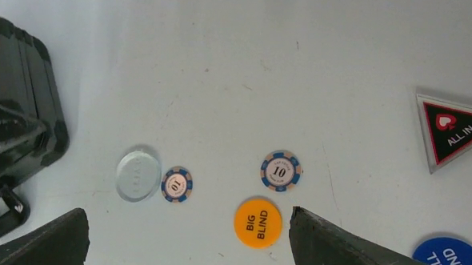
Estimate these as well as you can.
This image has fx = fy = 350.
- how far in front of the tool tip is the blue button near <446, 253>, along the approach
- 4.4 centimeters.
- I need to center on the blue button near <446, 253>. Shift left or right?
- Right.
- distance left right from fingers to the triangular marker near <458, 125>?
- Right 22.3 centimeters.
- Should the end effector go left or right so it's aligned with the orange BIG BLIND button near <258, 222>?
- Right.
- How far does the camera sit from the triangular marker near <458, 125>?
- 28.1 centimeters.
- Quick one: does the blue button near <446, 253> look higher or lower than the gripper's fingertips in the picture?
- Lower.
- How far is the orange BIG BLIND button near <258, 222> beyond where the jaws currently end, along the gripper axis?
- 10.3 centimeters.
